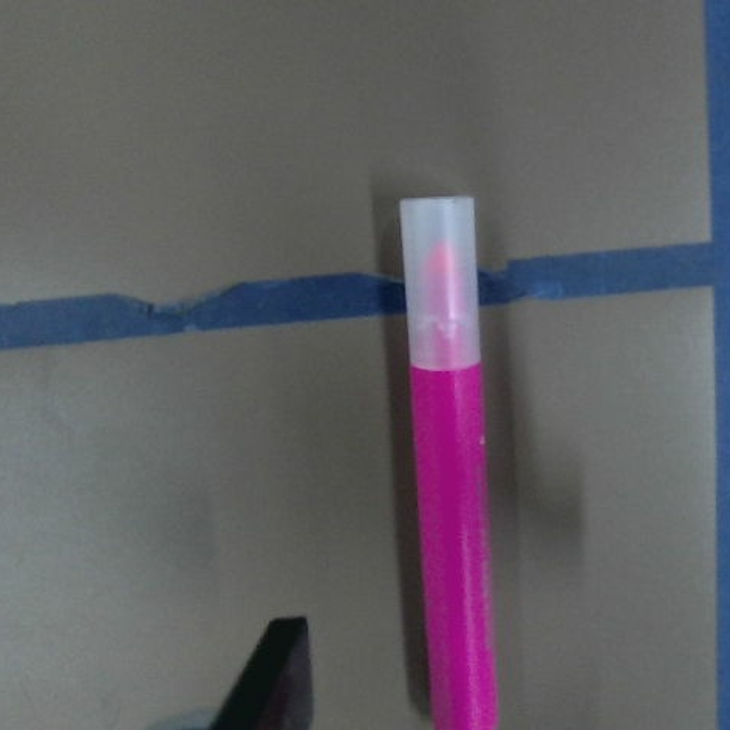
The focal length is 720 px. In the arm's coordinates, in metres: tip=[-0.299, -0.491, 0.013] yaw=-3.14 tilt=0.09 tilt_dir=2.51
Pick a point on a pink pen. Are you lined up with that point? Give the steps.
Pink pen: pixel (438, 225)
Going straight down, the gripper lands at: (512, 591)
Offset right in the image: about -0.016 m
Offset up in the image: about 0.089 m
Image right, in the arm's axes = (cos(yaw), sin(yaw)) = (cos(-3.14), sin(-3.14)) = (-1.000, -0.002)
Image up, in the arm's axes = (-sin(yaw), cos(yaw)) = (0.002, -1.000)
Move = offset right * image right + offset up * image up = -0.016 * (-1.000, -0.002) + 0.089 * (0.002, -1.000) = (0.016, -0.089) m
Goal = tip + move = (-0.299, -0.491) + (0.016, -0.089) = (-0.283, -0.580) m
Length of the move = sqrt(0.016^2 + (-0.089)^2) = 0.090 m
Lined up (within 0.02 m)? 0.090 >= 0.02, so no
